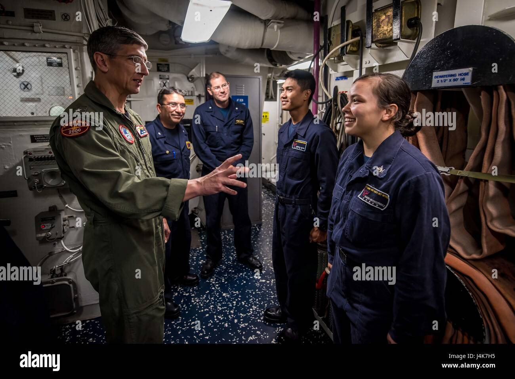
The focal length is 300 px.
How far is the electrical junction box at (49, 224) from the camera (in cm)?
259.0
